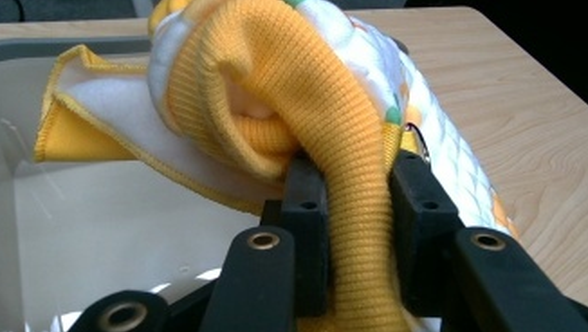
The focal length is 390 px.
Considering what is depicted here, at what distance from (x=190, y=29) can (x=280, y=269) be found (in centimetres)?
6.0

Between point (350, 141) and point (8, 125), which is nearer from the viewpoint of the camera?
point (350, 141)

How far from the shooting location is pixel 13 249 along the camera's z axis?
234 mm

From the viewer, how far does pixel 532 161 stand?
0.420 meters

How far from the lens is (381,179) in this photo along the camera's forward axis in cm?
8.8

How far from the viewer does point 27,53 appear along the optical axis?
0.236 metres

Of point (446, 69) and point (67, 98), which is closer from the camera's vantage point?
point (67, 98)

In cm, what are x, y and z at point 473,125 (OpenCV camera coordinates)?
(20.5, -4.6, 43.5)

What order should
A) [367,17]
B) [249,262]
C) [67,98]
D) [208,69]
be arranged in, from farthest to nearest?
[367,17], [67,98], [208,69], [249,262]

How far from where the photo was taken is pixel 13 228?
0.796ft

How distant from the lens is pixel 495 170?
0.395 meters

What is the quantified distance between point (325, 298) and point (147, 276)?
7.93 inches

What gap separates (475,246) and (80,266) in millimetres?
246

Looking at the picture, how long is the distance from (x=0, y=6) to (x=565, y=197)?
1.657m

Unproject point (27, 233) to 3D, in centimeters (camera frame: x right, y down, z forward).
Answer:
(-16.4, 4.2, 25.0)

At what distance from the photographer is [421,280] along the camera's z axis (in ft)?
0.252

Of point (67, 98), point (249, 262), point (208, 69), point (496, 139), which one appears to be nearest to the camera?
point (249, 262)

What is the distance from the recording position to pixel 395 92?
0.097 m

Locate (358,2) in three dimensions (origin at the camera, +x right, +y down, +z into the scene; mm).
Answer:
(325, -823, 1936)

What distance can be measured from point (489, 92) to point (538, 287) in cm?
49.4

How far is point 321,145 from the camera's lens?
3.54 inches

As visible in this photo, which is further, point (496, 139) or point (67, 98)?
point (496, 139)

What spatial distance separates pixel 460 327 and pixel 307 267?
3.0 centimetres
